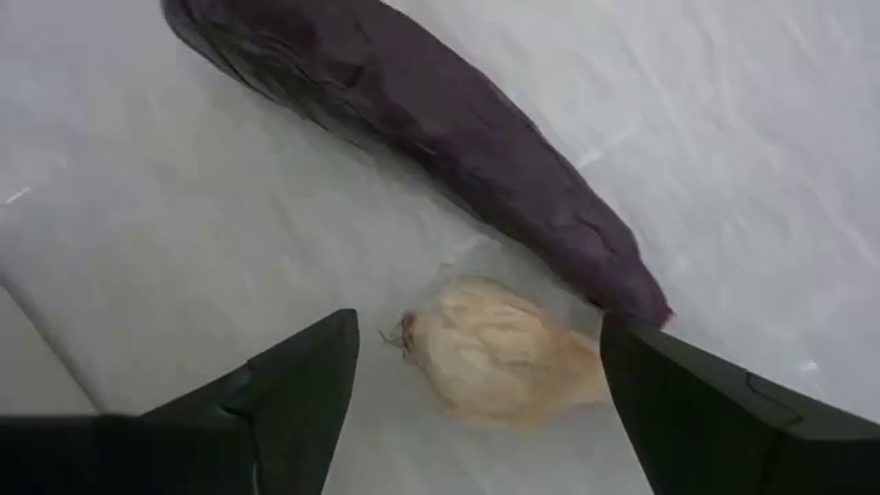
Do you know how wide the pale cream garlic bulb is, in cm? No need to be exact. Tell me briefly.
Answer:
Something like 5 cm.
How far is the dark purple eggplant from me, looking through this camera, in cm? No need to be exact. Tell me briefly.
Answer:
Around 11 cm.
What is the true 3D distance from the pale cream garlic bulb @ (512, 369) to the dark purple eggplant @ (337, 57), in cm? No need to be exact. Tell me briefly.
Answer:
Approximately 9 cm.
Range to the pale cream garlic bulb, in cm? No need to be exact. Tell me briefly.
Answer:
Depth: 12 cm.
